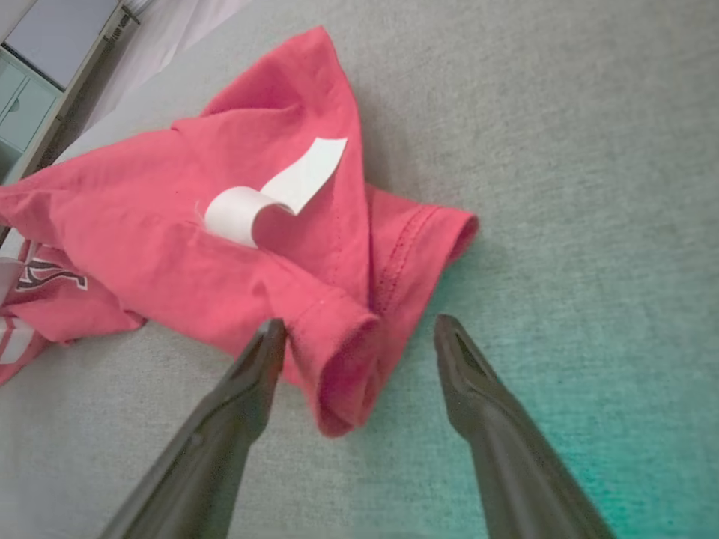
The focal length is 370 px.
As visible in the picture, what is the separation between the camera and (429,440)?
109mm

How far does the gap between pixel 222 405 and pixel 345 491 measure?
0.067 metres

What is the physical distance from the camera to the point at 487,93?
0.140 metres

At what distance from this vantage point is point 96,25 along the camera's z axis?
7.486 feet

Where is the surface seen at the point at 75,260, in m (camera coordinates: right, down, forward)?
(-0.133, -0.005, 0.168)

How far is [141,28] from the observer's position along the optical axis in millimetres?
2535

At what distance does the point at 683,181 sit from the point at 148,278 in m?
0.178

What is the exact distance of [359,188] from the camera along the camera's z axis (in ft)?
0.424

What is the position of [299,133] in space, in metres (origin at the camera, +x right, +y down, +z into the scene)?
(-0.026, -0.058, 0.163)

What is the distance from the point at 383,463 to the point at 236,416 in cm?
6.0

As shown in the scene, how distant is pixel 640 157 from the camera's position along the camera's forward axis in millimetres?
107

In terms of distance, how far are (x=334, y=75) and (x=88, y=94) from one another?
311.9cm

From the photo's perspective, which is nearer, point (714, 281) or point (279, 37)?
point (714, 281)

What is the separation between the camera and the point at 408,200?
12.8cm

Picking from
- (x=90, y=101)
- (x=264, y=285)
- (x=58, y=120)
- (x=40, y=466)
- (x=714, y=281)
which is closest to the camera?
(x=714, y=281)

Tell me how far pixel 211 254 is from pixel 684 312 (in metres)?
0.145

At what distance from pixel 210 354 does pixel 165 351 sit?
33 millimetres

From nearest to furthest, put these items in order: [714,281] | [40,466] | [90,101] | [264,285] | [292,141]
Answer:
[714,281] < [264,285] < [292,141] < [40,466] < [90,101]

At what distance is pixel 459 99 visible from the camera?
0.476ft

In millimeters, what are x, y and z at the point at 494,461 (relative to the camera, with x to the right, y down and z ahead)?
(25, 35, 65)

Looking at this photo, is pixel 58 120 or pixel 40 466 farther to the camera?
pixel 58 120

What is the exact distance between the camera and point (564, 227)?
11.0cm

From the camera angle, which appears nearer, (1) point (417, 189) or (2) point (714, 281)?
(2) point (714, 281)
